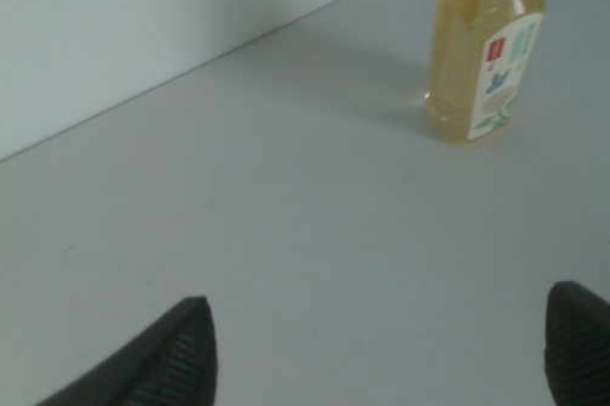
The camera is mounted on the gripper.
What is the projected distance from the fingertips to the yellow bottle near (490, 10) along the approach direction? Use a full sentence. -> The approach-axis offset between the TCP and the yellow bottle near (490, 10) is 25.1 cm.
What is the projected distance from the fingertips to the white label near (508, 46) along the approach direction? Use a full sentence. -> The approach-axis offset between the TCP and the white label near (508, 46) is 26.5 cm.
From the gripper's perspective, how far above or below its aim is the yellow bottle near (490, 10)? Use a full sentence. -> To line the gripper up with the yellow bottle near (490, 10) in its own frame, it must move 5.5 cm up.
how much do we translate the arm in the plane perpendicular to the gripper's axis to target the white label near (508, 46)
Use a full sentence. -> For a straight-on approach to the white label near (508, 46), shift the end effector 8.7 cm right and 3.2 cm up.
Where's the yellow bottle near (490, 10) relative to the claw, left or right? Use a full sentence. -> Measured against the claw, the yellow bottle near (490, 10) lies right.
